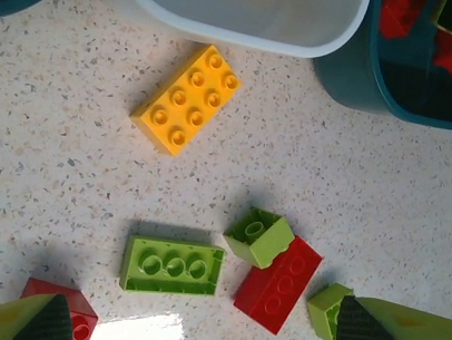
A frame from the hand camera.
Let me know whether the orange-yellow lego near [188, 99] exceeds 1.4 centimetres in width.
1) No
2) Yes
2
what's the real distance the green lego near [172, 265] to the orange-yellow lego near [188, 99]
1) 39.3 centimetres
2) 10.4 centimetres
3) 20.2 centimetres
2
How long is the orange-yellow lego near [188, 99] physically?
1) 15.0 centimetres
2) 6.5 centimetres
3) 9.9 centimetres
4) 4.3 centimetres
2
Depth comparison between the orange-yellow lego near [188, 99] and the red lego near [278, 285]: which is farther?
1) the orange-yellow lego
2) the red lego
2
